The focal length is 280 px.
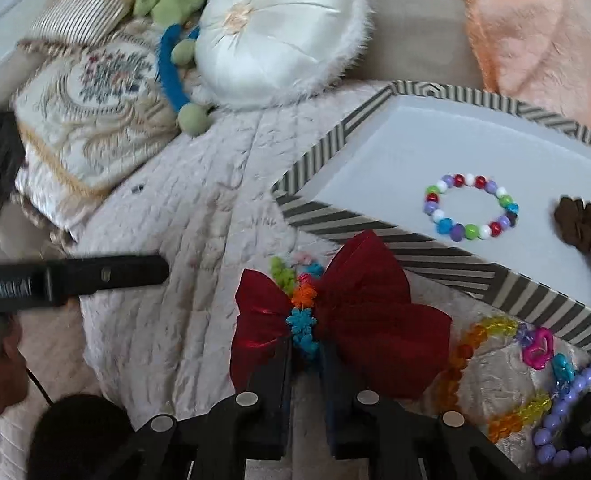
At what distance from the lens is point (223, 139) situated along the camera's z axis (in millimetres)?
399

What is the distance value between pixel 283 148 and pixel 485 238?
0.771ft

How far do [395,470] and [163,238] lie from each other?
0.916 feet

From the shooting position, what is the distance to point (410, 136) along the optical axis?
24.3 cm

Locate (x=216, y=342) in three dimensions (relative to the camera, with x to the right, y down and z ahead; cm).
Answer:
(-5.0, 6.3, 15.9)

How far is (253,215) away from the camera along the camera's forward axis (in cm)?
23.7

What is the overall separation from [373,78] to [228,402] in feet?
1.83

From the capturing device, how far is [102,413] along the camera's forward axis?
0.496ft

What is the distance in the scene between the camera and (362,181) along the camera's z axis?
21.8 centimetres

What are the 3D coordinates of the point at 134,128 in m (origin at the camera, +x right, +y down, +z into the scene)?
(-0.323, -0.236, 0.460)

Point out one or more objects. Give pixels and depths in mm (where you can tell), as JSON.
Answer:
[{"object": "pink charm", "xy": [537, 349]}, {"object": "striped tray", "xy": [328, 153], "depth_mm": 221}, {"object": "spiky multicoloured bracelet", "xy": [303, 315]}, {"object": "dark red bow", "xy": [368, 315], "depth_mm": 111}, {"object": "multicoloured bead bracelet", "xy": [471, 205]}, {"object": "purple bead bracelet", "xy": [588, 409]}]

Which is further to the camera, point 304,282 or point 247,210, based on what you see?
point 247,210

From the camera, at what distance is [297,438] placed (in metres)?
0.10

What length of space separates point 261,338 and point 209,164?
0.941 ft

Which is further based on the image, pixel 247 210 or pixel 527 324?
pixel 247 210

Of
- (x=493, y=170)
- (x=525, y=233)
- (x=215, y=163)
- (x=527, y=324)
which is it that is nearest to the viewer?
(x=527, y=324)

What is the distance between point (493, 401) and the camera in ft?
0.29

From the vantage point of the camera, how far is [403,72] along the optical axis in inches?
16.08
